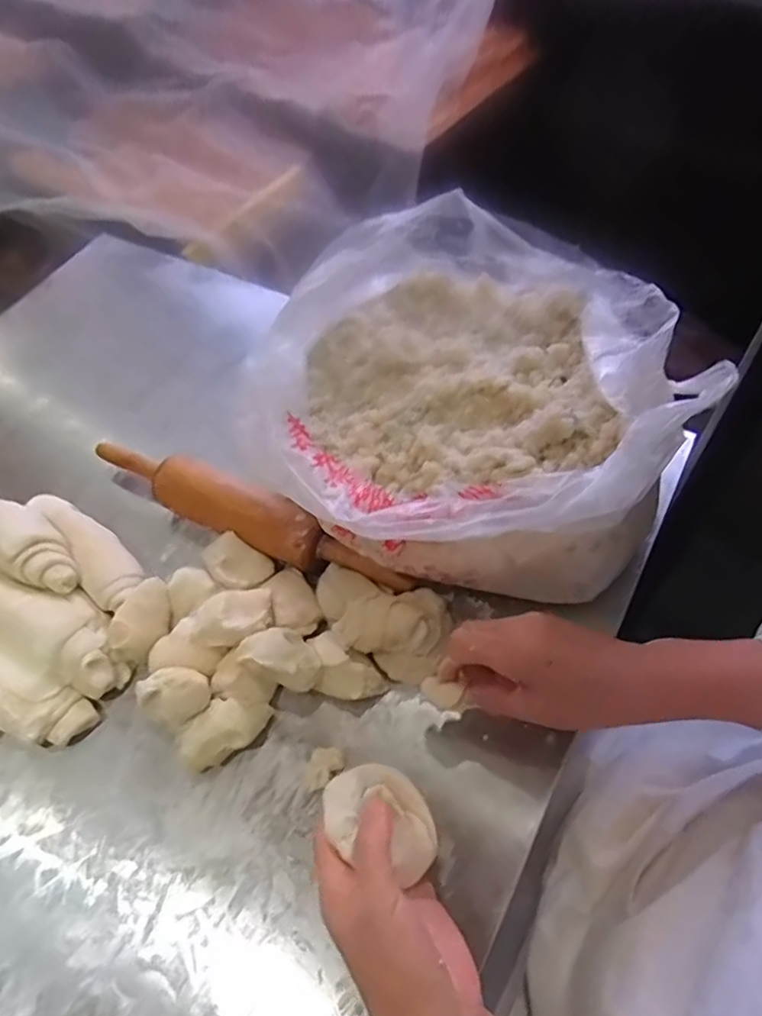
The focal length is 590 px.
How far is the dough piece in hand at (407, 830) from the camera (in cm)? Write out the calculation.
Edge pixels: (402, 773), (402, 888)
Actual size ~ 7.2 cm
Apparent size = 888 - 773 = 115 px
Distance from the camera = focal length * actual size / apparent size = 590 * 7.2 / 115 = 36.9 cm
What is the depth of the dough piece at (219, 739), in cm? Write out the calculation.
Edge pixels: (192, 771), (265, 703)
Actual size ~ 7.6 cm
Apparent size = sqrt((265 - 192)**2 + (771 - 703)**2) = 100 px
Distance from the camera = focal length * actual size / apparent size = 590 * 7.6 / 100 = 44.8 cm
